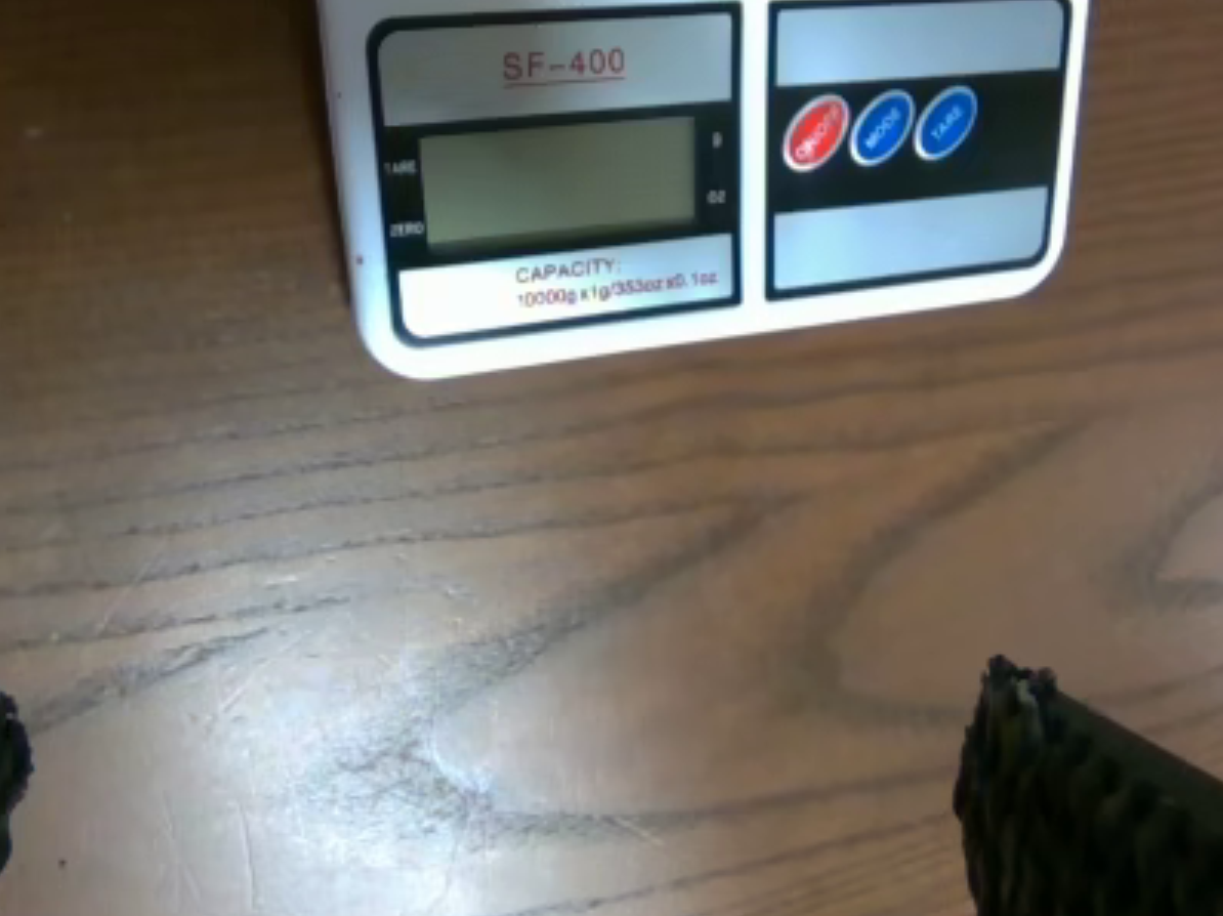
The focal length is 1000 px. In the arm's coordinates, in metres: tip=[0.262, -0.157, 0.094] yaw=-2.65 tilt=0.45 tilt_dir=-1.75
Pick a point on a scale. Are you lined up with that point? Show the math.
Scale: at (705, 44)
Spot straight below the gripper: (347, 500)
Gap right in the picture: about 0.061 m
Gap up in the picture: about 0.086 m
Picture right, in the arm's axes = (cos(yaw), sin(yaw)) = (cos(-2.65), sin(-2.65)) = (-0.882, -0.472)
Picture up, in the arm's axes = (-sin(yaw), cos(yaw)) = (0.472, -0.882)
Move = gap right * picture right + gap up * picture up = 0.061 * (-0.882, -0.472) + 0.086 * (0.472, -0.882) = (-0.013, -0.105) m
Target = tip + move = (0.262, -0.157) + (-0.013, -0.105) = (0.249, -0.262) m
Length of the move = sqrt((-0.013)^2 + (-0.105)^2) = 0.106 m
Lined up (within 0.02 m)? 0.106 >= 0.02, so no
